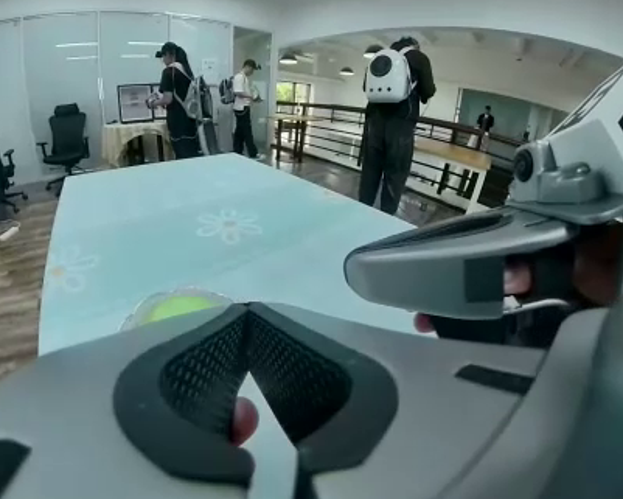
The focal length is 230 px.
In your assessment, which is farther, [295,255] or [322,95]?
[322,95]

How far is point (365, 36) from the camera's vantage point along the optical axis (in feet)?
8.839

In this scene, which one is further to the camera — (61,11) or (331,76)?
(331,76)

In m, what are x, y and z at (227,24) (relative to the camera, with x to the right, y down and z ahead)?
(-1.153, -3.687, 2.582)

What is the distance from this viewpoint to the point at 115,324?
253 millimetres

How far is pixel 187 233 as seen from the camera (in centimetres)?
45.1

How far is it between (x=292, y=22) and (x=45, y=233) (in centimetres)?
479.6

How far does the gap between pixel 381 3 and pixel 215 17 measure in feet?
8.415

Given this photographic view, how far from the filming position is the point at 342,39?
9.596 feet

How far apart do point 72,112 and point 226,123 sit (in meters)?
2.473

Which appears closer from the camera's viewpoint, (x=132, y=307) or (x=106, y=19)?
(x=132, y=307)

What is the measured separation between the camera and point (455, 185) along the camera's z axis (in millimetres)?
3212

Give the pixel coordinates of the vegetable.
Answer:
[179,308]

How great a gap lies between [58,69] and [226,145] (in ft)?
9.573

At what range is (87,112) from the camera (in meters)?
1.793

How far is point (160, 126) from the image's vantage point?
2.032m

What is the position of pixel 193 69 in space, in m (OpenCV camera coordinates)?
(-1.704, -2.781, 2.620)

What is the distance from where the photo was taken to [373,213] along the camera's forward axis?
0.663 m
